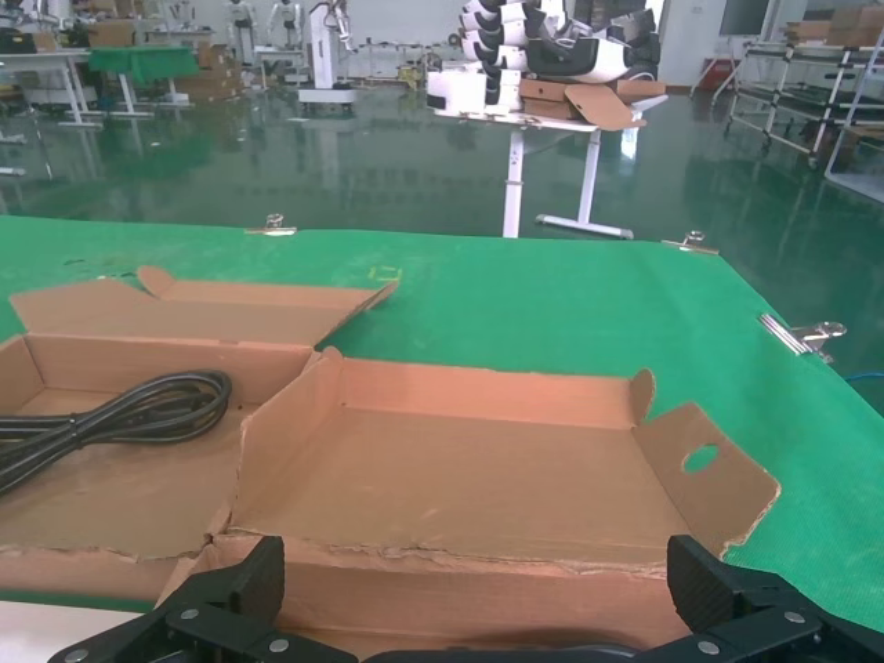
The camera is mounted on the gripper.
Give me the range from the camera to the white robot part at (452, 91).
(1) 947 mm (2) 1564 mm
2
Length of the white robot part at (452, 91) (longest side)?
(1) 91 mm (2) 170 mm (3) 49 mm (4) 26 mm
2
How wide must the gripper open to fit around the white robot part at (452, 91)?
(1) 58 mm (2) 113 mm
2
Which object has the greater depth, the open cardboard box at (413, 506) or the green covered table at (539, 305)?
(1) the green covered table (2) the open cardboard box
1
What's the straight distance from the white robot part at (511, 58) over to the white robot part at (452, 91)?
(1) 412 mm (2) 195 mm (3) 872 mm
2
